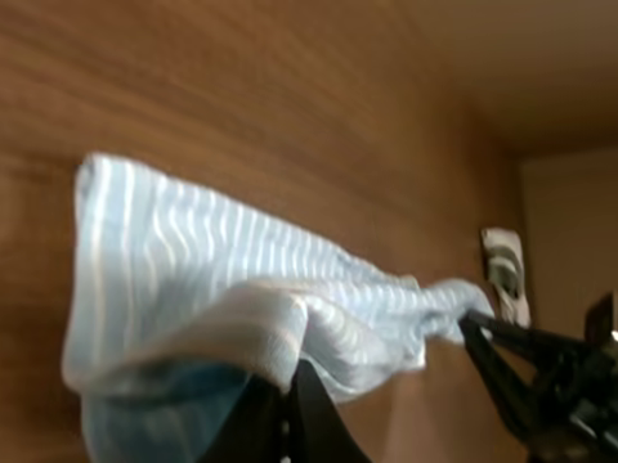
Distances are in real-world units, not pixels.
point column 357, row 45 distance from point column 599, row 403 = 30.1 centimeters
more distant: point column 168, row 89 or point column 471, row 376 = Point column 471, row 376
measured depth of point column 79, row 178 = 15.4 centimeters
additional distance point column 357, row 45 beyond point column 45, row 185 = 20.6 centimeters
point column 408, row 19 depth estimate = 45.5 centimeters
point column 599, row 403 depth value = 23.5 centimeters
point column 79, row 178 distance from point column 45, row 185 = 1.2 centimeters
